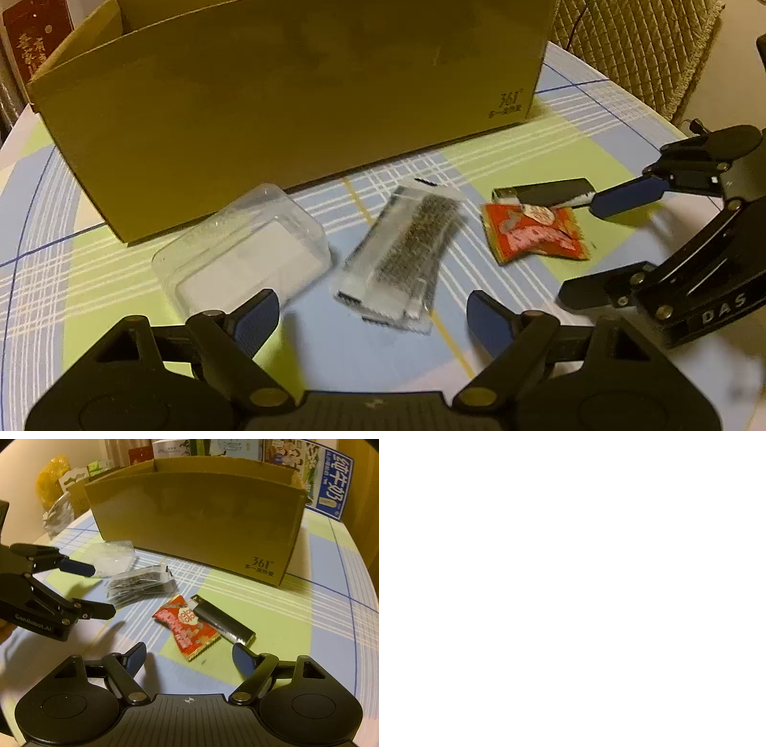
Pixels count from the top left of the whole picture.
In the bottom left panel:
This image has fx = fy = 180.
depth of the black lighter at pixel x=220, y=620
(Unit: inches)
7.0 in
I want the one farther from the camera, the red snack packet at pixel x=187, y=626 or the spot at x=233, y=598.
The spot at x=233, y=598
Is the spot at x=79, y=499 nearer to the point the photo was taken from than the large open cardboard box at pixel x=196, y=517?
No
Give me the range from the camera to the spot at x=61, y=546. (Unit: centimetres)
34.6 cm
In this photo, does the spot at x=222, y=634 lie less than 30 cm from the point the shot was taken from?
Yes
